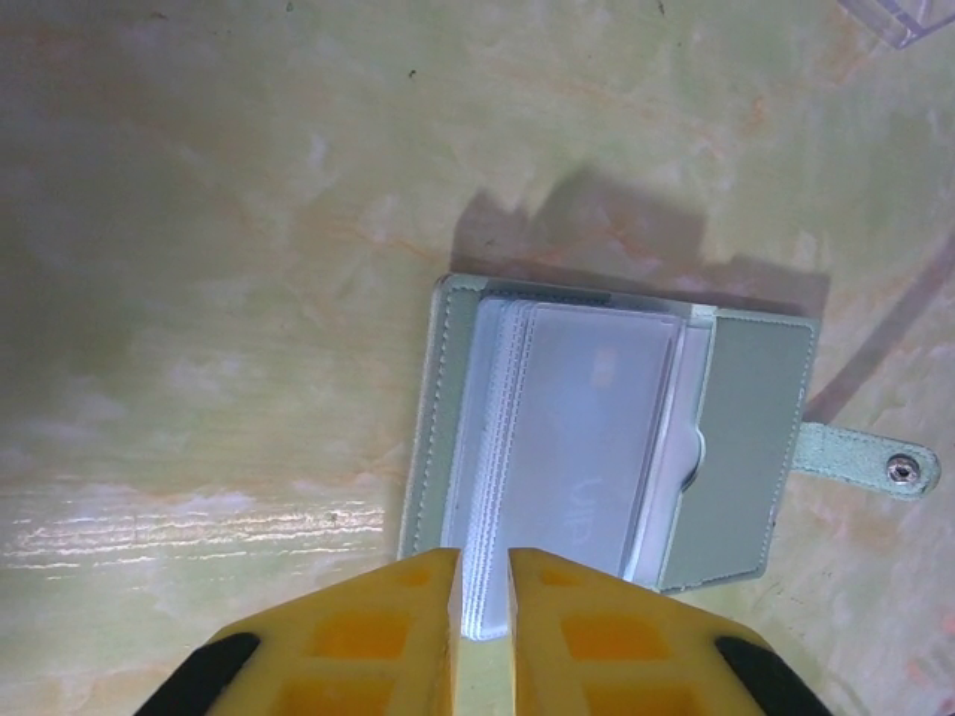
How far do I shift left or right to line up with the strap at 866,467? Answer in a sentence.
The sideways correction needed to align the end effector with the strap at 866,467 is 14.8 cm to the right.
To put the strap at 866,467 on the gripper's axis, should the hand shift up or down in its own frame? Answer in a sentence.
To aim directly at the strap at 866,467, the end effector must shift, in its own frame, down.
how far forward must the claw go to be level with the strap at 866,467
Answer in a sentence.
Measured along the approach axis, the fingertips are short of the strap at 866,467 by 11.0 cm.
